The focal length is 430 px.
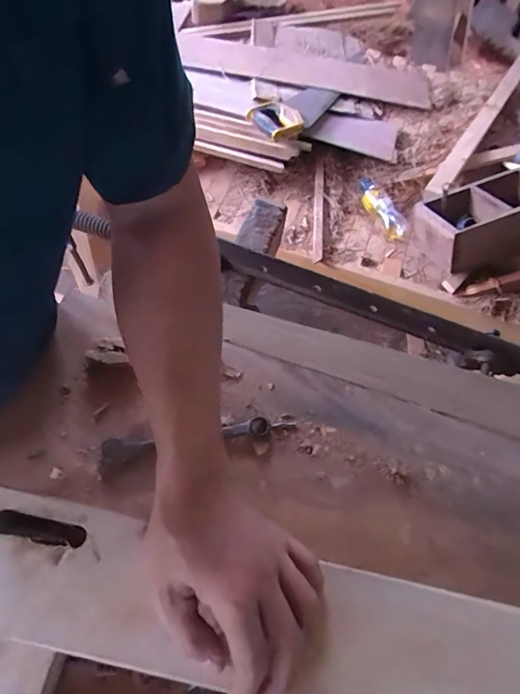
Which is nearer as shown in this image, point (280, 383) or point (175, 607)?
point (175, 607)

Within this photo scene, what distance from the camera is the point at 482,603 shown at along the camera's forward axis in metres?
0.32

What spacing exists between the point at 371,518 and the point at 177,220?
32.8cm

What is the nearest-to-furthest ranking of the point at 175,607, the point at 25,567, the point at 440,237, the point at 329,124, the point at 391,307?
the point at 175,607 → the point at 25,567 → the point at 391,307 → the point at 440,237 → the point at 329,124

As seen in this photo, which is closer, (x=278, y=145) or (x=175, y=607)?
(x=175, y=607)

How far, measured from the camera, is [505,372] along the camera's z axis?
543 mm

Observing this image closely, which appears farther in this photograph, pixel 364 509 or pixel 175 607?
pixel 364 509

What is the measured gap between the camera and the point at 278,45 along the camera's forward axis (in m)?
1.41

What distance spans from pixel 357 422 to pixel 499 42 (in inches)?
102.56

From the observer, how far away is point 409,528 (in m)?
0.42

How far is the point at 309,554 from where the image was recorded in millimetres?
308

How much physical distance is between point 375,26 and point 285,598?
288.6 centimetres

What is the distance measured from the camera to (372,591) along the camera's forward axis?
1.037 feet

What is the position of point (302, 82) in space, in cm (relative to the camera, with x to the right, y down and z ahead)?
(12.9, -81.4, 133.0)

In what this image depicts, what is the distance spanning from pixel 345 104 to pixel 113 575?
4.377ft

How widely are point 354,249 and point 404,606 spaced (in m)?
0.85

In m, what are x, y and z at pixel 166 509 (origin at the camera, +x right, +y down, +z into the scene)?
(-0.063, 0.110, 0.293)

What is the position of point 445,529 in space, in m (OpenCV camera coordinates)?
(0.179, 0.176, 0.418)

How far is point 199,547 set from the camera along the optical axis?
278mm

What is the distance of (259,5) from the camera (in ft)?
4.93

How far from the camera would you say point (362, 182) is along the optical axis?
1.10 meters

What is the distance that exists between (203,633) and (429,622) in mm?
164

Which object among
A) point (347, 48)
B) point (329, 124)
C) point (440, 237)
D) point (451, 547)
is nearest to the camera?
point (451, 547)
